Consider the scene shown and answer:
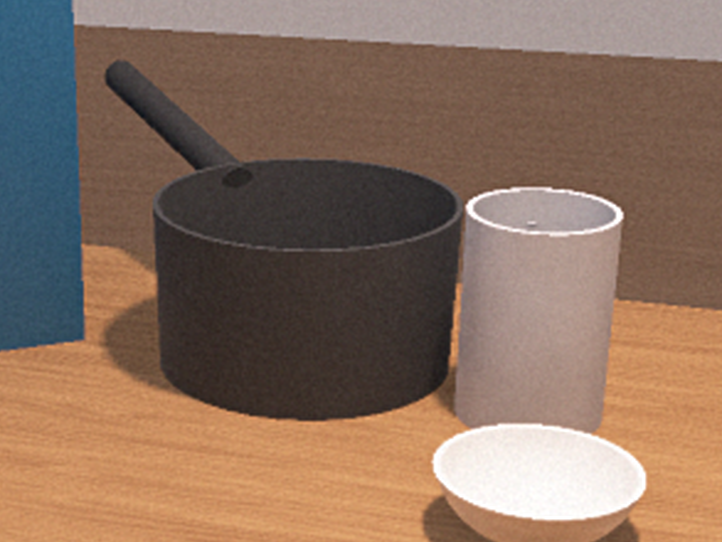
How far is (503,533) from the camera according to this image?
2.261ft

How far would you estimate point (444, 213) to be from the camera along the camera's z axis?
905mm

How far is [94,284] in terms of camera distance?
101.2 cm

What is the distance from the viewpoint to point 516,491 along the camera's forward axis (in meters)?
0.753

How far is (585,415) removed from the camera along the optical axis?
81.9cm
